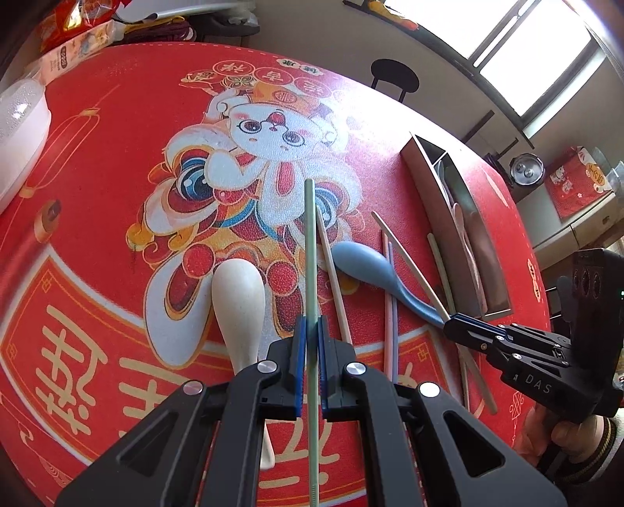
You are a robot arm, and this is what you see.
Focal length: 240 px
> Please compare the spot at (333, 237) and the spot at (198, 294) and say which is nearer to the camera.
That would be the spot at (198, 294).
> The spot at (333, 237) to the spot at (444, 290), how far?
Best guess: 146 mm.
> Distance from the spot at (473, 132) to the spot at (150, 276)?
approx 1729 mm
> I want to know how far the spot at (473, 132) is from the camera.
It's about 1117 mm away.
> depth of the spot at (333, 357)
88 mm from the camera.
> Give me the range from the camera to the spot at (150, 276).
146 mm from the camera.
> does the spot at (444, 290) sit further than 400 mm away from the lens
nope
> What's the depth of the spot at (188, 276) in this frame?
The spot at (188, 276) sits about 158 mm away.
